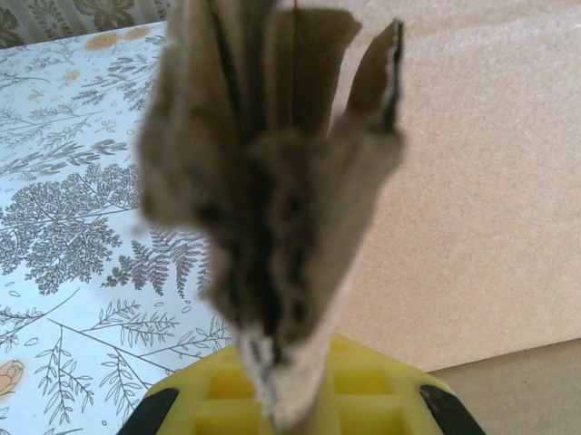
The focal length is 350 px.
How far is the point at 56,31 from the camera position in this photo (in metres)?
0.426

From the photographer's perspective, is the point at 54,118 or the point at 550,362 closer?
the point at 550,362

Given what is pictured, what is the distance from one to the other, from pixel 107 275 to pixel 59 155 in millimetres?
137

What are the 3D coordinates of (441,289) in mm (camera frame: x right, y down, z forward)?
(50, 24, 119)

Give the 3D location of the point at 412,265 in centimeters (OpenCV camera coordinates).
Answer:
(3.6, 1.4, 10.8)

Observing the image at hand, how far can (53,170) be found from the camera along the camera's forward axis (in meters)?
0.275

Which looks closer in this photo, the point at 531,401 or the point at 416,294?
the point at 416,294

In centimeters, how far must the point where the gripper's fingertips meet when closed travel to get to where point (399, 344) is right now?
5.7

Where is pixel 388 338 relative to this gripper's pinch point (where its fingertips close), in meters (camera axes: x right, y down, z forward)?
(0.033, 0.010, 0.036)

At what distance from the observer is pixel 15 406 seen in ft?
0.569

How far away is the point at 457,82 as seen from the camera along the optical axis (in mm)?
75

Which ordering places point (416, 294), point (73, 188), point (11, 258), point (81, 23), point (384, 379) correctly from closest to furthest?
1. point (384, 379)
2. point (416, 294)
3. point (11, 258)
4. point (73, 188)
5. point (81, 23)

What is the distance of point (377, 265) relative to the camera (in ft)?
0.343

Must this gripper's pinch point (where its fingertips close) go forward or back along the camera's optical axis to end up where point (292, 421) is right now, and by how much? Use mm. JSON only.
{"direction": "back", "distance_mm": 38}

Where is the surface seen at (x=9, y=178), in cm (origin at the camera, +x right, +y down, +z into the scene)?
(-22.5, -3.2, 27.7)

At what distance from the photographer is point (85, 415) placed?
0.167 metres

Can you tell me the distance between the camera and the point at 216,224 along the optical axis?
2.03 inches

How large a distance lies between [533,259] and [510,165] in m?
0.045

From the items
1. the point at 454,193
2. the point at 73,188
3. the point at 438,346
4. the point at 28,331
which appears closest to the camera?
the point at 454,193

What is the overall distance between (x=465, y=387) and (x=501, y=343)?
0.082ft

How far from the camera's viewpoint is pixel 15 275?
220mm

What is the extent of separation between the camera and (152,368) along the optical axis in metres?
0.176

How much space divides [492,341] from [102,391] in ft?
0.600

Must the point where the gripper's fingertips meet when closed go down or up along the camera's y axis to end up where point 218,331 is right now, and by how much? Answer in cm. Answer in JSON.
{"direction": "down", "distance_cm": 2.5}

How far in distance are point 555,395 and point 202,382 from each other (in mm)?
159

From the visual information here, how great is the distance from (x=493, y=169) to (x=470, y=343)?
8.6 cm

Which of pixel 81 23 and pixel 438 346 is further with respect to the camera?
pixel 81 23
